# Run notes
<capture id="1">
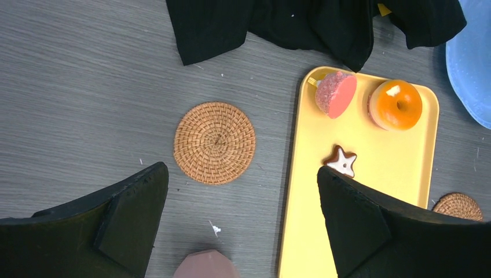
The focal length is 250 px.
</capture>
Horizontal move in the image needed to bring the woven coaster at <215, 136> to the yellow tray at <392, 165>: right.
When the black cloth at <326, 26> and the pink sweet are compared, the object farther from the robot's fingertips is the black cloth.
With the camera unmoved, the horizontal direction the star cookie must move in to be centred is left.
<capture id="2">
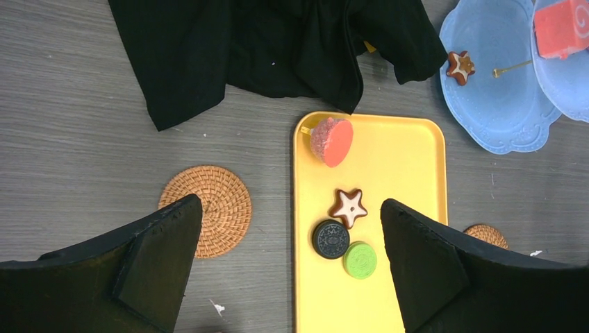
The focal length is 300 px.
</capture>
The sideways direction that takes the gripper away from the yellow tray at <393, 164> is left.
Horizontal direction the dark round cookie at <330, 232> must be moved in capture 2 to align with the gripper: left.
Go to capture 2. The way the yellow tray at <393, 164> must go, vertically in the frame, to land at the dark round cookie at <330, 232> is down.
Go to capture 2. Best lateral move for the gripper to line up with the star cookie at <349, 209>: right.
